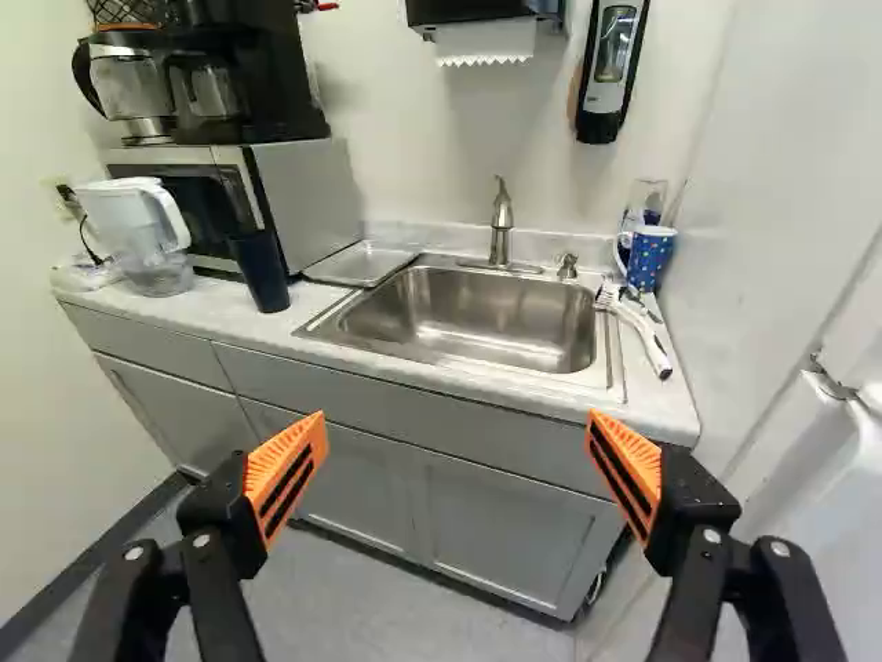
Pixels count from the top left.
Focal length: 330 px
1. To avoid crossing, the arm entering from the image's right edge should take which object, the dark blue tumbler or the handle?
The handle
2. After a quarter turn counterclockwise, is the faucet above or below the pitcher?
Above
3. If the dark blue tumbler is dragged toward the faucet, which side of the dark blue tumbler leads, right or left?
Right
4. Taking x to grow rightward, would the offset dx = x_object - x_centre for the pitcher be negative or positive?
Negative
